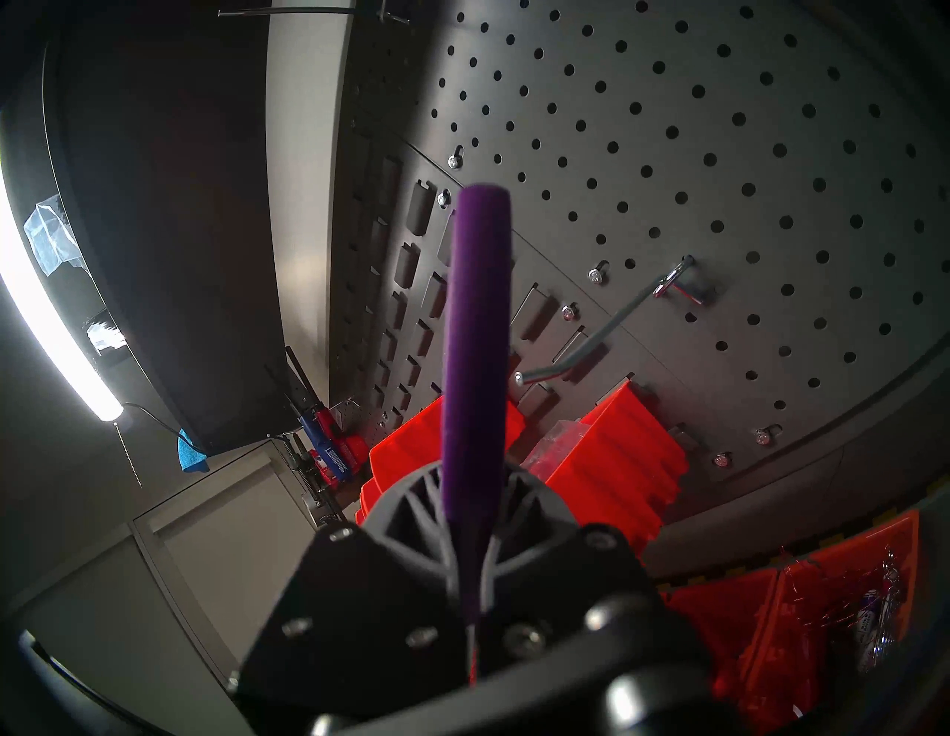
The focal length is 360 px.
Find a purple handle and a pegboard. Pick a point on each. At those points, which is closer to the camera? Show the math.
Purple handle: at (480, 279), depth ≈ 7.3 cm
Pegboard: at (651, 134), depth ≈ 18.2 cm
Comparison: 7.3 < 18.2
Closer: purple handle
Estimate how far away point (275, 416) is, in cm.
106.0
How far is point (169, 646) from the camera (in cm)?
158.6
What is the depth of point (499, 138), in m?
0.250
